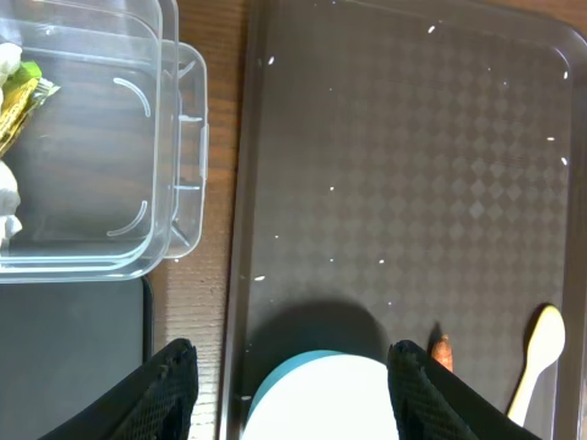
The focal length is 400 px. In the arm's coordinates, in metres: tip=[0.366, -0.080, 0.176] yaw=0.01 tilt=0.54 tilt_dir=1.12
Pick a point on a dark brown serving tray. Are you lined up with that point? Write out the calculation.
Dark brown serving tray: at (415, 224)
Where the gripper would land: (220, 275)
Offset right in the image ≈ 0.148 m
Offset up in the image ≈ 0.039 m
Image right, in the arm's axes = (cos(yaw), sin(yaw)) = (cos(0.01), sin(0.01)) = (1.000, 0.010)
Image up, in the arm's axes = (-sin(yaw), cos(yaw)) = (-0.010, 1.000)
Move = offset right * image right + offset up * image up = 0.148 * (1.000, 0.010) + 0.039 * (-0.010, 1.000) = (0.148, 0.040) m
Target = tip + move = (0.366, -0.080) + (0.148, 0.040) = (0.514, -0.040) m
Distance to move = sqrt(0.148^2 + 0.040^2) = 0.153 m
Lined up (within 0.02 m)? 0.153 >= 0.02, so no
